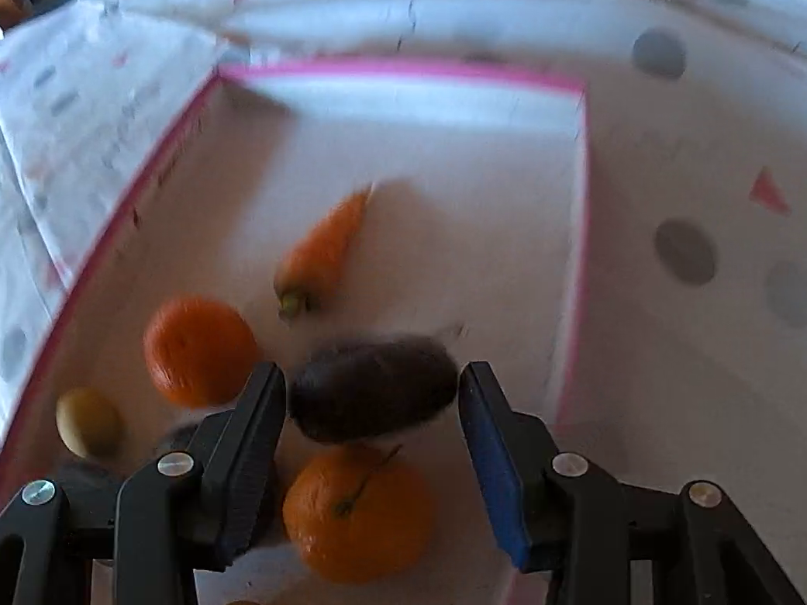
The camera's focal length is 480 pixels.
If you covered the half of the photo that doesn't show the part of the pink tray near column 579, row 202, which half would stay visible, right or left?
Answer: Right
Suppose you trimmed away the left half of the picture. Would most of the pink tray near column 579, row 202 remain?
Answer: Yes
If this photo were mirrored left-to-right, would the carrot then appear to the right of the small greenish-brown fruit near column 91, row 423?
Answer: No
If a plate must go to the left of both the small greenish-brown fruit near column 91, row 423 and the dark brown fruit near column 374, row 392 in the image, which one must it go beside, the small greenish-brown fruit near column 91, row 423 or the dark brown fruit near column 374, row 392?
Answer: The small greenish-brown fruit
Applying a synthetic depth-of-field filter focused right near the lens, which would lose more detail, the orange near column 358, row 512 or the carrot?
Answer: The carrot
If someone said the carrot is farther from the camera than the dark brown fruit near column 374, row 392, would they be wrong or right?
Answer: Right
